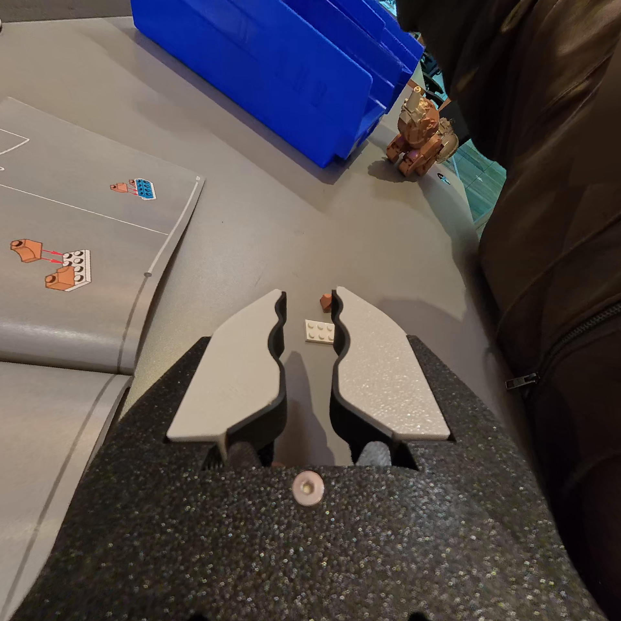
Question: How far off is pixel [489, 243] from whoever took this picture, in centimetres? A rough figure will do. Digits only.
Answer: 33

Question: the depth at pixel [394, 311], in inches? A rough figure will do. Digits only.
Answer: 10

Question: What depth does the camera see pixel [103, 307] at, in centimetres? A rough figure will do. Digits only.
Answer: 12

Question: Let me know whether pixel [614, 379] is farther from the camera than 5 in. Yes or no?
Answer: yes

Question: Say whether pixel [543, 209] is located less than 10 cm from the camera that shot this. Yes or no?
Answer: no

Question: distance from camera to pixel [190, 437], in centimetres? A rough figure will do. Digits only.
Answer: 6

